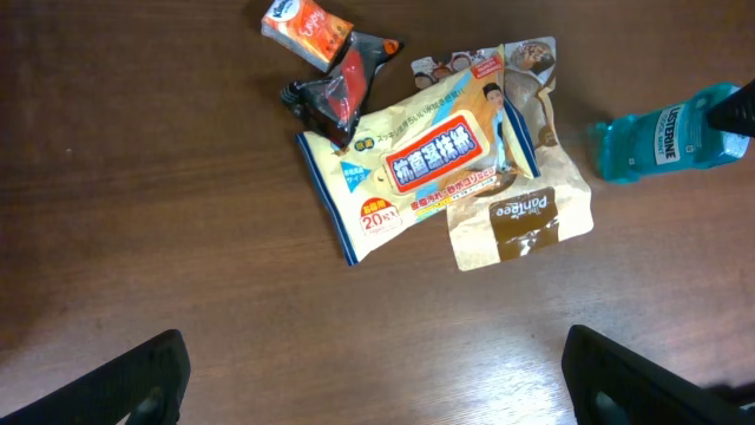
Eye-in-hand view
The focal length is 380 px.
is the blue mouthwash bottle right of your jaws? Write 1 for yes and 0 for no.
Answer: 1
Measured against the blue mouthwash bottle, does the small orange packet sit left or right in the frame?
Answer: Left.
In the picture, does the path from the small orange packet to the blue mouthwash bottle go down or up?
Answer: Down.
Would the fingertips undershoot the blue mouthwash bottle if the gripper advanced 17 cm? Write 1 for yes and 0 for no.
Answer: 1
